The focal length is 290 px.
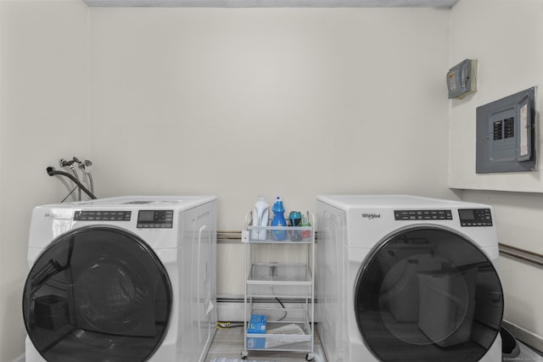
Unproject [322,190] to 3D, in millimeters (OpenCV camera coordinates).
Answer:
(364, 66, 2057)

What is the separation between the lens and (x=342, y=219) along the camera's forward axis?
4.25 ft

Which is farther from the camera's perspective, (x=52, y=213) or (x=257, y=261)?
(x=257, y=261)

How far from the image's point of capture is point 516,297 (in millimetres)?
1570

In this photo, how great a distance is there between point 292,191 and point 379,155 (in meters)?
0.67

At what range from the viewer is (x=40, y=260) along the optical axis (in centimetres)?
123

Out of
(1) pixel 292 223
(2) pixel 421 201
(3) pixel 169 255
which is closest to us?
(3) pixel 169 255

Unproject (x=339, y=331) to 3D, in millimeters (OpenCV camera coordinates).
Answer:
(315, 697, 1340)

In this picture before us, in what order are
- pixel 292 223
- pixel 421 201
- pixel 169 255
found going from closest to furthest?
pixel 169 255 < pixel 421 201 < pixel 292 223

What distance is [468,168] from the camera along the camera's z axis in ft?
6.17

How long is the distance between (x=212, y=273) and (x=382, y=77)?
1.78 metres

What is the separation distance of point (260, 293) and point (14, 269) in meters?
1.40

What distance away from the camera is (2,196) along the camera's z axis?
1.47 metres

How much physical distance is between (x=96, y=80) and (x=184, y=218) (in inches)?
57.8

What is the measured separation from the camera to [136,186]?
2.08 m

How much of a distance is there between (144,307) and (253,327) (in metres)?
0.74

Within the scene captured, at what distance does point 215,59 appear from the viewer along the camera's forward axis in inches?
81.4

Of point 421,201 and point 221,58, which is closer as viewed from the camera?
point 421,201

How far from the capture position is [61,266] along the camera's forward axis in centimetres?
121

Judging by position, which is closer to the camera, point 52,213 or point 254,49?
point 52,213

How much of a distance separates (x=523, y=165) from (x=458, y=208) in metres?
0.54

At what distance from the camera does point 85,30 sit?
206cm

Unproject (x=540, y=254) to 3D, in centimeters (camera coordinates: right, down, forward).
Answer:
(132, 36, 143)
